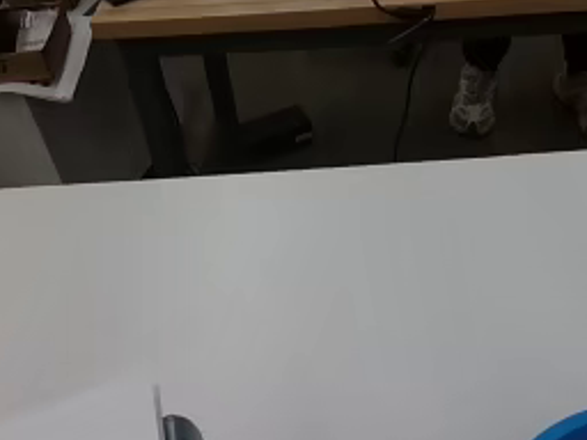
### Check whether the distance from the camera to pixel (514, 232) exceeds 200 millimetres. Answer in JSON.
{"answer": true}

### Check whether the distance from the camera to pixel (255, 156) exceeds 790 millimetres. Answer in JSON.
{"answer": true}

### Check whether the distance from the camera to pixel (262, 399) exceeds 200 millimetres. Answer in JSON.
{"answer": true}

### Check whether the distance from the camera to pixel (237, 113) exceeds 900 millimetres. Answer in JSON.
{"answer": true}

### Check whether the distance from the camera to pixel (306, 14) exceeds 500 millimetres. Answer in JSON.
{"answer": true}

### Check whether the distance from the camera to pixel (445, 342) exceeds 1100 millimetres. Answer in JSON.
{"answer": false}

